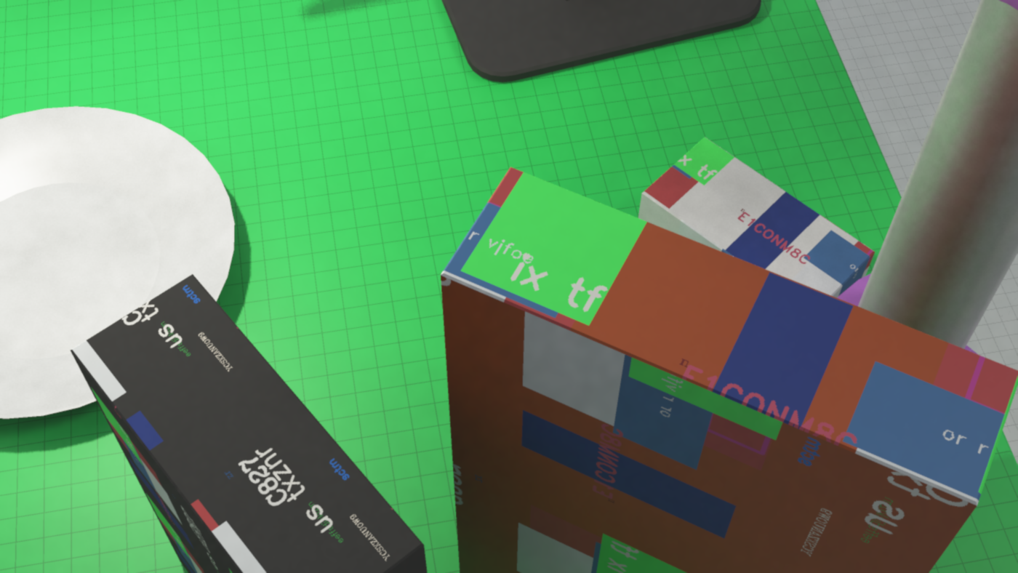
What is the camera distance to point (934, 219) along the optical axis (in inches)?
21.33

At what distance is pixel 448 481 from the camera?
75.7 cm

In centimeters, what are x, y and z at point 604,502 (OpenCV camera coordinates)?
(4.0, 9.0, 55.7)

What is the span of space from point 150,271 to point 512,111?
0.864ft

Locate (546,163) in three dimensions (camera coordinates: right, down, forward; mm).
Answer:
(25, -81, 884)

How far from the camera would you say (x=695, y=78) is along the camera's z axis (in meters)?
0.927

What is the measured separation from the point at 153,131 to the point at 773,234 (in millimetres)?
404

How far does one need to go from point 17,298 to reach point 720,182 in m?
0.434

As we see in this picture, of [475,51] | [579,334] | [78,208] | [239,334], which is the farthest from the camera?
[475,51]

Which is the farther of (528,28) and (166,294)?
(528,28)

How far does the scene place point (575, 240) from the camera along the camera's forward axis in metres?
0.483

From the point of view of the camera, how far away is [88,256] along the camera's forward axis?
0.836 m

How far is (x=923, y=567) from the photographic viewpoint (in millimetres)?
474

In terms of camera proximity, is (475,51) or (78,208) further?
(475,51)

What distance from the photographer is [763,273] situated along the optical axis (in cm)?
47.5

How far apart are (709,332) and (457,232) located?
408 mm

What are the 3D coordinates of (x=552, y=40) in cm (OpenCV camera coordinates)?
(3.1, -17.2, 93.2)

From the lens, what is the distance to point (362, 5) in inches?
37.95

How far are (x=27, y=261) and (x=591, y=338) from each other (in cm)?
49.8

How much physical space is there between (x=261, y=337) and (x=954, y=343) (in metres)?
0.405

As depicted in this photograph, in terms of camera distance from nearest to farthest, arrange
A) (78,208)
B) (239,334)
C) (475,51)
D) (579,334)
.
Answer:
(579,334)
(239,334)
(78,208)
(475,51)

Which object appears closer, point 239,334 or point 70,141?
point 239,334

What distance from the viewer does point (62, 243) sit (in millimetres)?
841
